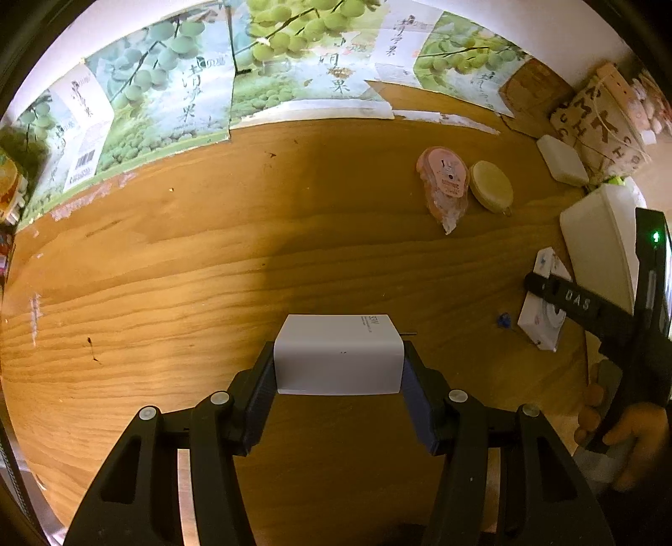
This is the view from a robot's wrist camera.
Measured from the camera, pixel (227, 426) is 61 millimetres away.
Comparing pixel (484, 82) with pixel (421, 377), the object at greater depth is pixel (484, 82).
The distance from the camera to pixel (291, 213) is 176 millimetres.
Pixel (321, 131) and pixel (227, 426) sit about 215 millimetres from each other.
